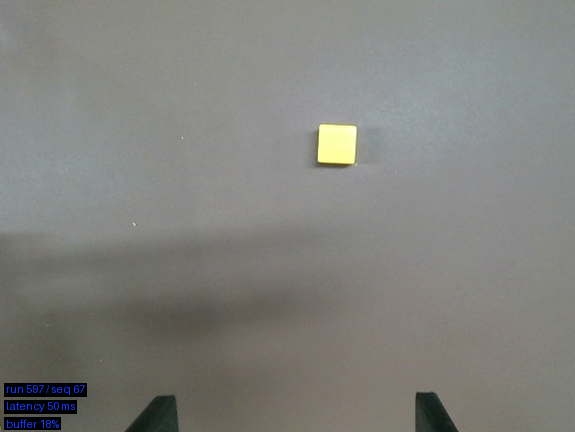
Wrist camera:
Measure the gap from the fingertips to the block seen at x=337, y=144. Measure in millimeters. Approx. 433 mm.
